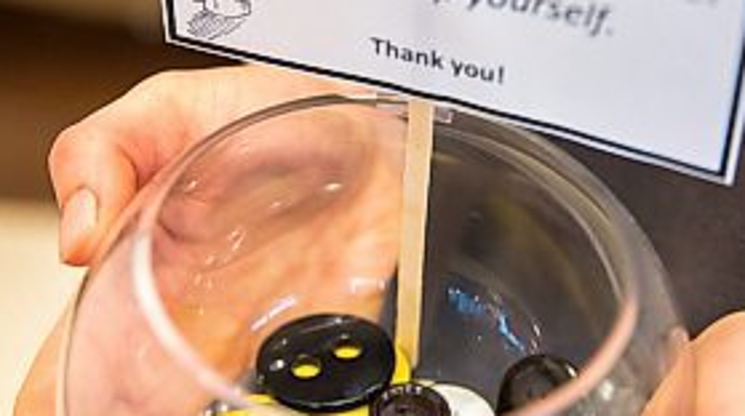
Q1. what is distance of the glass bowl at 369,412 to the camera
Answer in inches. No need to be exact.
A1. 23 inches

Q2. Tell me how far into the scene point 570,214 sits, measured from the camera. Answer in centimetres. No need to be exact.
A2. 59 centimetres

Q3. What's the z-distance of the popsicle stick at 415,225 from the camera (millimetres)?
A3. 581 millimetres

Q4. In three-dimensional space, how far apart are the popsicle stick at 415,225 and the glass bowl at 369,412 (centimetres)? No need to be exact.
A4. 4 centimetres

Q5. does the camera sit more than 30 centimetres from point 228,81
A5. Yes

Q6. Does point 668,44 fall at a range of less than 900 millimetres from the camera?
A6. Yes

